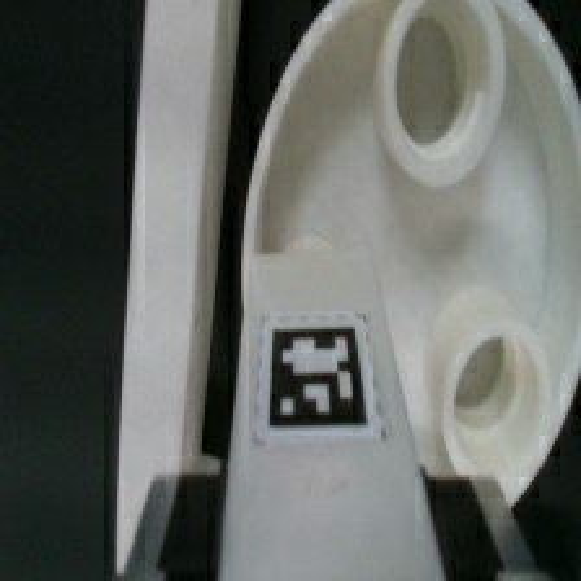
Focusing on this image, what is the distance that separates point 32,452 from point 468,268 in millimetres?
177

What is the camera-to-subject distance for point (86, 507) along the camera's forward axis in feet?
0.57

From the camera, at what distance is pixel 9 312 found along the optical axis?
164mm

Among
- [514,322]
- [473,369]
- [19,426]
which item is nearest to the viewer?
[514,322]

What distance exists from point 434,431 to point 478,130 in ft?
0.20

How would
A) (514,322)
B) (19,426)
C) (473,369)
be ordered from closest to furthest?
(514,322) < (473,369) < (19,426)

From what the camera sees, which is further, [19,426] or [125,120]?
[19,426]

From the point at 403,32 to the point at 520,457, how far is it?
81 millimetres

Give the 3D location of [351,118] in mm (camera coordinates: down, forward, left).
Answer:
(-32, 137, -19)

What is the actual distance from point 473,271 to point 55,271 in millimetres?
156

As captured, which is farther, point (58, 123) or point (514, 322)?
point (58, 123)

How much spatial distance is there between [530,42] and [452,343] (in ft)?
0.18

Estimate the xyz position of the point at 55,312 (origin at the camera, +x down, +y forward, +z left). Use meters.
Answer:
(0.006, 0.163, 0.095)

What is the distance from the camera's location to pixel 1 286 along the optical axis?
0.535ft

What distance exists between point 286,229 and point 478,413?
0.246 ft

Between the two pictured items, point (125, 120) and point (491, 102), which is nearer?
point (491, 102)

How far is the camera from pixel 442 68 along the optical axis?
0.13 metres

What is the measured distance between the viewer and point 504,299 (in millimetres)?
130

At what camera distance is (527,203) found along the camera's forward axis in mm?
136

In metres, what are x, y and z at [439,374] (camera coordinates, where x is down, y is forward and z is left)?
(0.016, 0.132, -0.047)

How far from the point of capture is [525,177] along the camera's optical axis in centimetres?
13.5

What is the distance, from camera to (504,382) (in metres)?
0.14

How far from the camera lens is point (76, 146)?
0.15m
